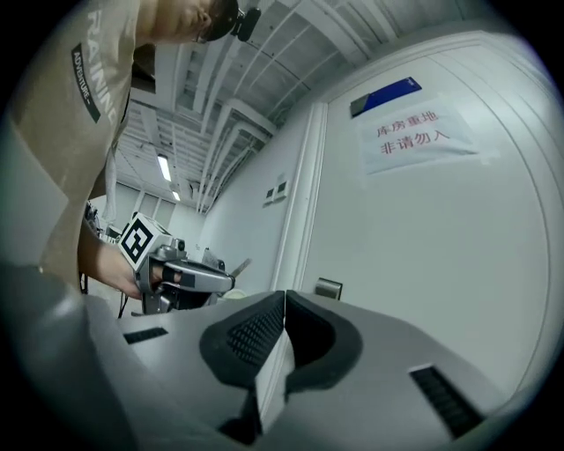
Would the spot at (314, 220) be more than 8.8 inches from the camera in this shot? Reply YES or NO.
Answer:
YES
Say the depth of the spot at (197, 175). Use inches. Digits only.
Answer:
106.3
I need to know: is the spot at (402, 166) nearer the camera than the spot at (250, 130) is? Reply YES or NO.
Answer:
YES
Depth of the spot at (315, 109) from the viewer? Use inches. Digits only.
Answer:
24.0
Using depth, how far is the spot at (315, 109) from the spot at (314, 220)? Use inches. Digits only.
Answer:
26.7
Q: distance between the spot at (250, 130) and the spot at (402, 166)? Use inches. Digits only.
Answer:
51.3
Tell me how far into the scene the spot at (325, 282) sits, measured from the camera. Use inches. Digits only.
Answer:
12.5
